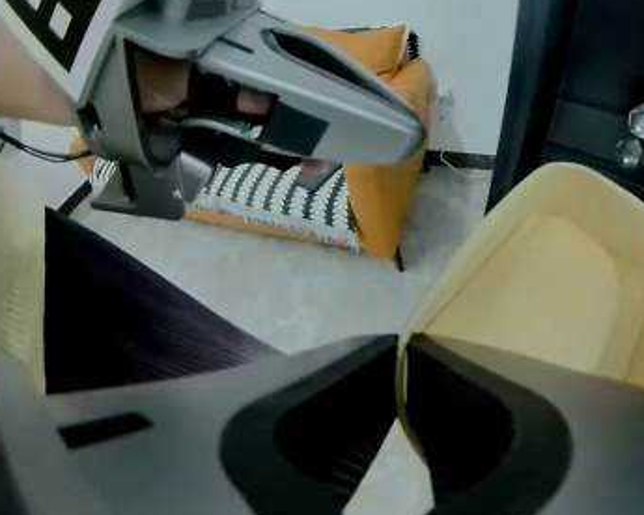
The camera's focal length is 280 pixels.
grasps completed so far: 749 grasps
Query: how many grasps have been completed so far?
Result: 749 grasps have been completed so far.
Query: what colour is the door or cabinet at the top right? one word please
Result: black
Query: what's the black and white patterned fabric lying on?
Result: it's lying on the seat of the sofa.
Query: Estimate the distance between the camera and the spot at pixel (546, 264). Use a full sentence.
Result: The spot at pixel (546, 264) is at a depth of 13.0cm.
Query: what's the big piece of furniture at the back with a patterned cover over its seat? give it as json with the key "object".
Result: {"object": "sofa"}
